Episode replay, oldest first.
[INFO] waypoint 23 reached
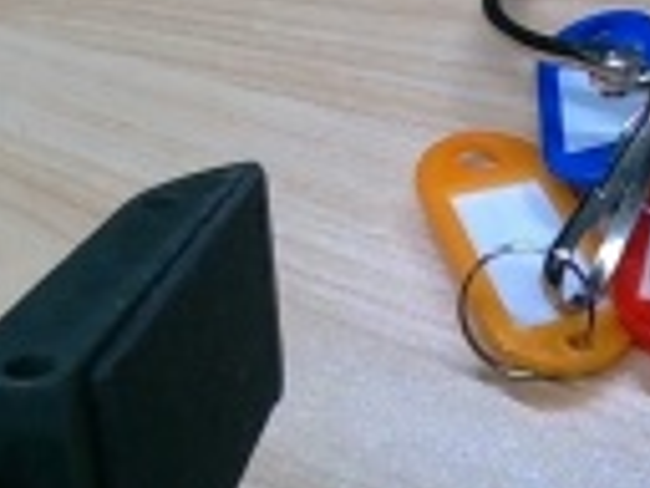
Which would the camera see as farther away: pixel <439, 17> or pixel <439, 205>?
pixel <439, 17>

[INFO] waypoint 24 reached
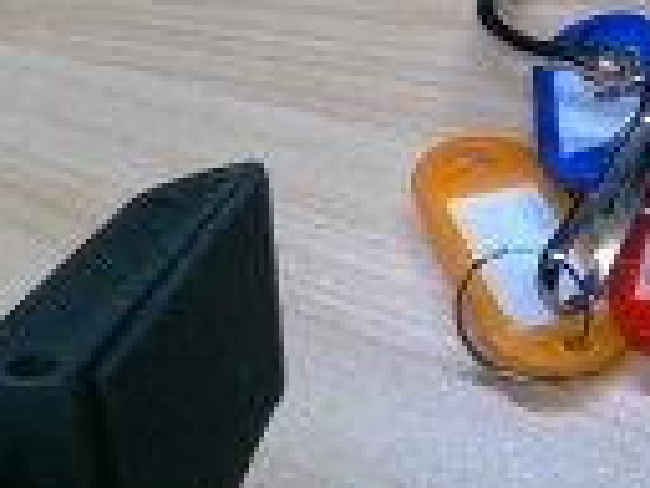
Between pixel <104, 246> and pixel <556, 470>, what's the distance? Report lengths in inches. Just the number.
2.8

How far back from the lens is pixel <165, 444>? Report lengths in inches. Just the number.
3.2

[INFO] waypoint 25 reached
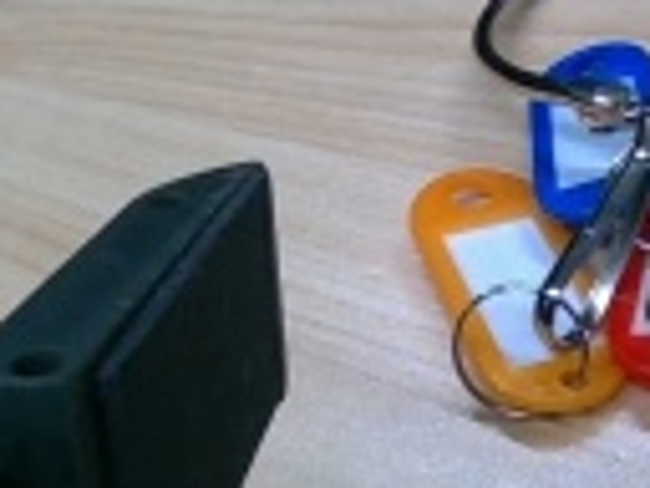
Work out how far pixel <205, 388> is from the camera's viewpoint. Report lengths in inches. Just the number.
3.5

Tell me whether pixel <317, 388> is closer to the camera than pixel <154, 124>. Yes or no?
Yes

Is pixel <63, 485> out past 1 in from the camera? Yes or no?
Yes

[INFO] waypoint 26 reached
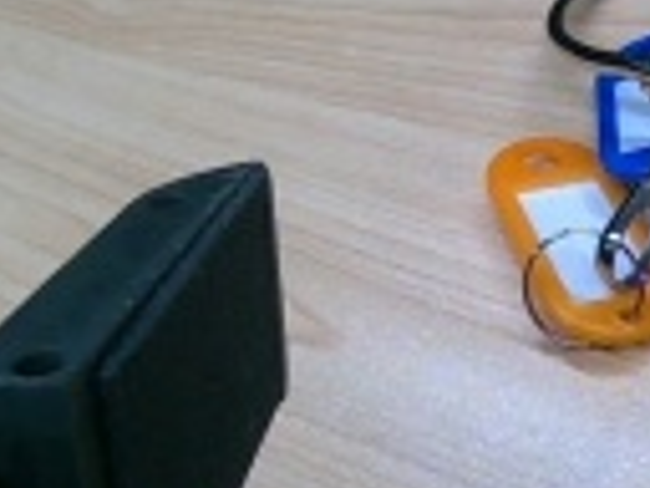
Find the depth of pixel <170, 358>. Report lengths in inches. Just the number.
3.1

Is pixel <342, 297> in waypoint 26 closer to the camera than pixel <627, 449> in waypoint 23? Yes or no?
No

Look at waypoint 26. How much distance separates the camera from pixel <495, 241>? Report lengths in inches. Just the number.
7.2

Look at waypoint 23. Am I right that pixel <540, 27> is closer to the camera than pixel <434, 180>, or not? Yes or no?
No

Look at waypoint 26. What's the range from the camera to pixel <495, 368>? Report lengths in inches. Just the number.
6.4

